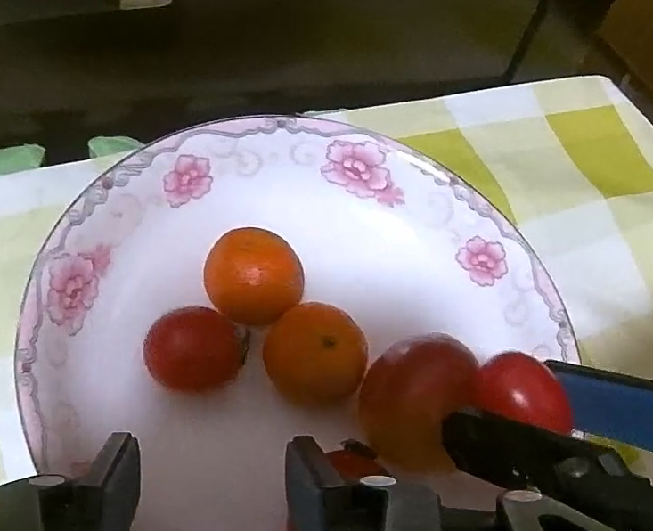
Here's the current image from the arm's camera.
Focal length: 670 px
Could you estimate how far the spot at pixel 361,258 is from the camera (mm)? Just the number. 245
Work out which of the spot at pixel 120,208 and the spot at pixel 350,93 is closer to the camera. spot at pixel 120,208
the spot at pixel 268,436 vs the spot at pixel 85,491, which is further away spot at pixel 268,436
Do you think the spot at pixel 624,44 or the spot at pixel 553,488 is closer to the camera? spot at pixel 553,488
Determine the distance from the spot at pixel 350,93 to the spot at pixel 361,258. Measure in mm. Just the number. 89
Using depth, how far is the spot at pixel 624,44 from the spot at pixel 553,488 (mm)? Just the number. 818
